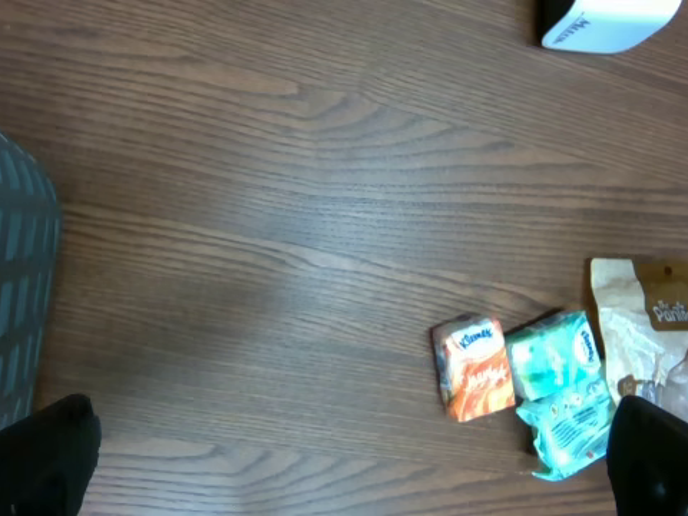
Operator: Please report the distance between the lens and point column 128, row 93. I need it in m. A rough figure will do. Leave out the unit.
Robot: 0.33
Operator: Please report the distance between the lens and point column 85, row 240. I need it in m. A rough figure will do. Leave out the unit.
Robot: 0.33
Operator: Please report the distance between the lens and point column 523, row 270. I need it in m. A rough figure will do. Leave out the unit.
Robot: 0.41
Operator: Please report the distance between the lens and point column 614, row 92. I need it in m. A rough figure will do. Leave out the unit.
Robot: 0.42
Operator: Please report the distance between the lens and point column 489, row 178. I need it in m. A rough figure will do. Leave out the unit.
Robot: 0.40
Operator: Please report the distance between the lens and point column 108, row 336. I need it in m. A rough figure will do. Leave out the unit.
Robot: 0.33
